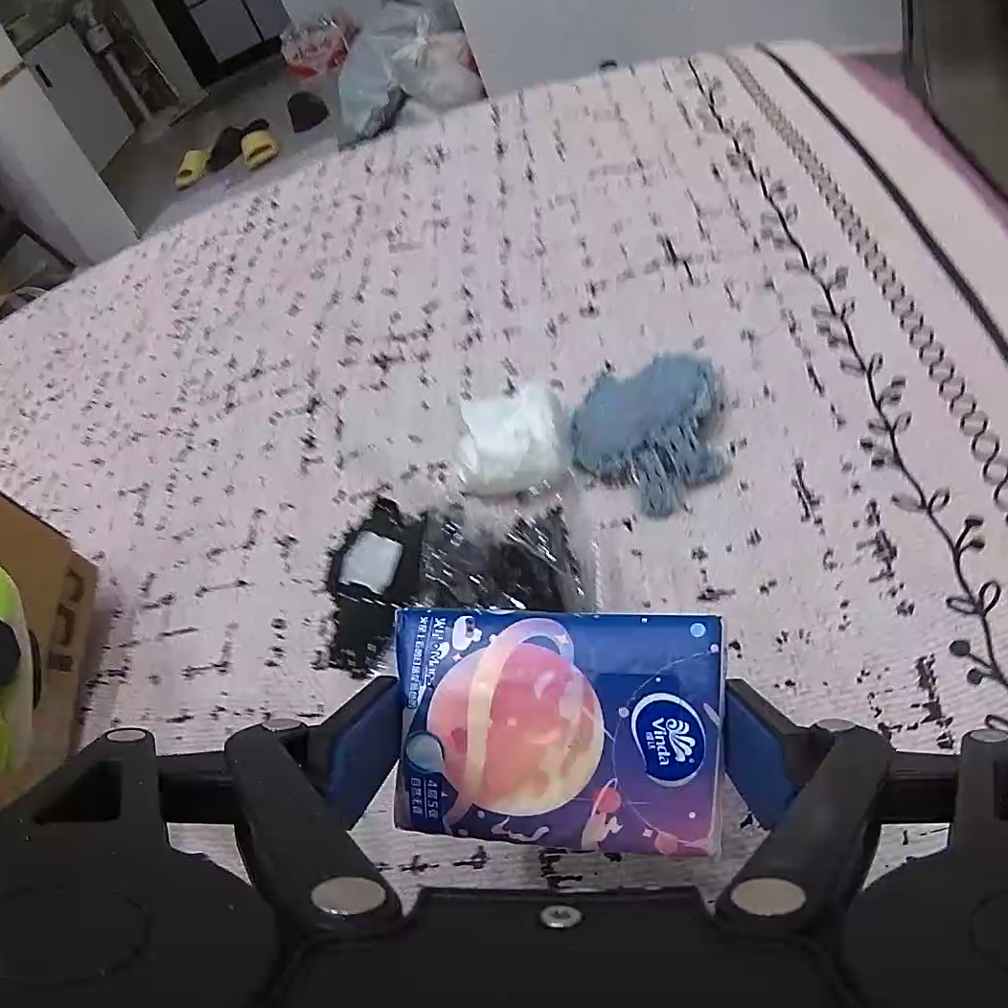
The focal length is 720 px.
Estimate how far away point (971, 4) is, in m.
0.377
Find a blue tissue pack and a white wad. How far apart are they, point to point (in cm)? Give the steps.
Blue tissue pack: pixel (559, 731), depth ≈ 12.1 cm
White wad: pixel (510, 444), depth ≈ 25.8 cm
Offset in the image plane ≈ 6.6 cm
Depth offset = 25.8 - 12.1 = 13.7 cm
Distance = sqrt(offset in the image plane^2 + depth offset^2) = sqrt(6.6^2 + 13.7^2) = 15.2 cm
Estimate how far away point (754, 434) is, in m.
0.261
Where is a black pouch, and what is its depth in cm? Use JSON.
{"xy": [371, 568], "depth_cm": 25.4}
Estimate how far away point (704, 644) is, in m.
0.121
